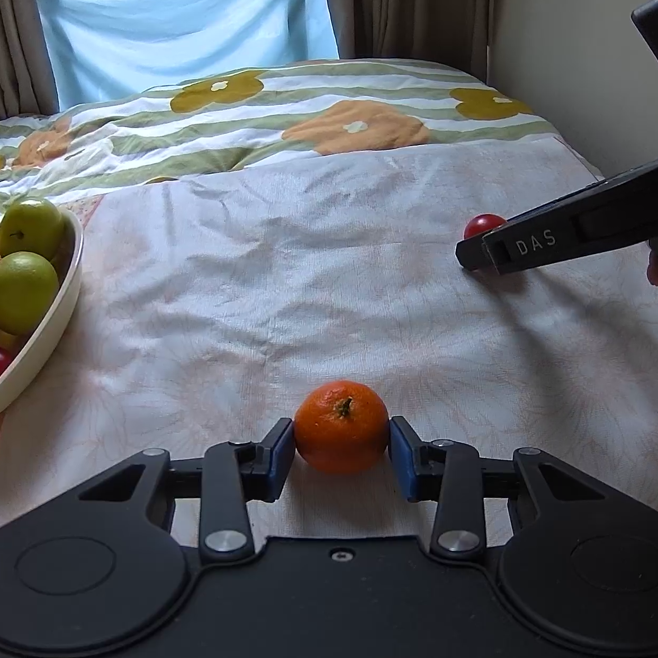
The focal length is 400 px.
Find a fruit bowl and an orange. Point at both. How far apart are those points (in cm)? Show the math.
Fruit bowl: pixel (28, 362), depth ≈ 16.3 cm
Orange: pixel (343, 420), depth ≈ 13.5 cm
Offset in the image plane ≈ 17.0 cm
Depth offset = 16.3 - 13.5 = 2.8 cm
Straight-line distance = √(offset in the image plane² + depth offset²) = √(17.0² + 2.8²) = 17.2 cm
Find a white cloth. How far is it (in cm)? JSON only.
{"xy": [231, 293], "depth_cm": 21.9}
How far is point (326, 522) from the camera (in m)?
0.147
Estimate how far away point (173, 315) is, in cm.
21.0
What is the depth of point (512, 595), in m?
0.046
